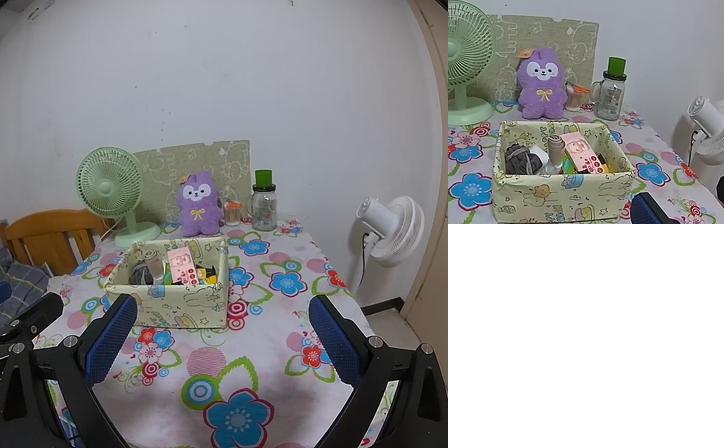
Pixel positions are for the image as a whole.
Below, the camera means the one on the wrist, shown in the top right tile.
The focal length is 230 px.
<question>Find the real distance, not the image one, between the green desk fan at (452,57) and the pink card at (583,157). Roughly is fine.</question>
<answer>Roughly 36 cm</answer>
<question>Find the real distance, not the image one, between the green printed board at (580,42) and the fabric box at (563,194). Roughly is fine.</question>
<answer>Roughly 57 cm</answer>
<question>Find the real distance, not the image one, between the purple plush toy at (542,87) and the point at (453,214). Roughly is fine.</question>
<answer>Roughly 43 cm</answer>
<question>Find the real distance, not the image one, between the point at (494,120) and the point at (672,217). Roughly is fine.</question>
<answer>Roughly 50 cm</answer>
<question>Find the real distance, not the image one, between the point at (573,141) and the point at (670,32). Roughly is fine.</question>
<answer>Roughly 69 cm</answer>
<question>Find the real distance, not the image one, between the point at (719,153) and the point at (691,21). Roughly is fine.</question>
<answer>Roughly 52 cm</answer>
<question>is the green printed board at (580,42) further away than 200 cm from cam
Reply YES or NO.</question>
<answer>NO</answer>
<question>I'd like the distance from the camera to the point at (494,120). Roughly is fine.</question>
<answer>Roughly 60 cm</answer>
